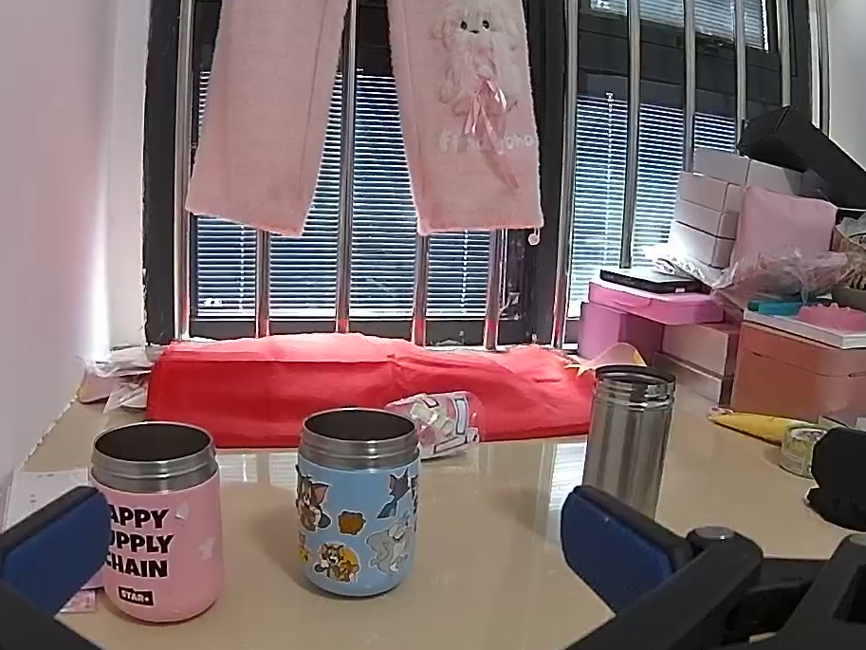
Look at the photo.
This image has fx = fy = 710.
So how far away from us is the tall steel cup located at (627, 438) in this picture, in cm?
46.9cm.
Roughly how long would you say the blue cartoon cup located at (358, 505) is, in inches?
5.2in.
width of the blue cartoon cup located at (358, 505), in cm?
7.9cm.
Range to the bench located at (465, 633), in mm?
412mm.
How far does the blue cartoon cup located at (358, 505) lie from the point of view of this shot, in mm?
432mm.
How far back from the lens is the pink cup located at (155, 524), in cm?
39.0cm.
